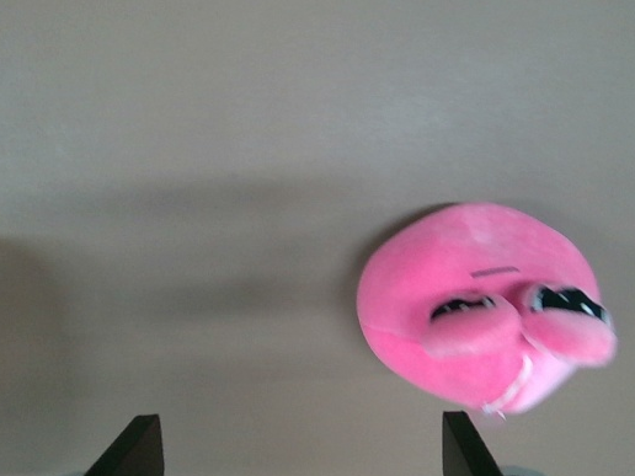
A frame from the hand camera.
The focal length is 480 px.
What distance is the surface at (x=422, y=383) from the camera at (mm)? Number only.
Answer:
357
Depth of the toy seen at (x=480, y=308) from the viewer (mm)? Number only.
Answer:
285
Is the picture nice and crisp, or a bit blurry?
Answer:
It's a bit soft and blurry, with fairly dim lighting.
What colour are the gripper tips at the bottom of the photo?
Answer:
They're black or very dark.
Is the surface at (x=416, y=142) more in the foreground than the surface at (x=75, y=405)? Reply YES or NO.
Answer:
YES
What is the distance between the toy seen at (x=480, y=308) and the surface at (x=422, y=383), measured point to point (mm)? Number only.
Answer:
101
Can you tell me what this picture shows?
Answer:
A rounded plush toy with a face lies on a plain, smooth surface, with the dark tips of a gripper showing at the bottom edge.
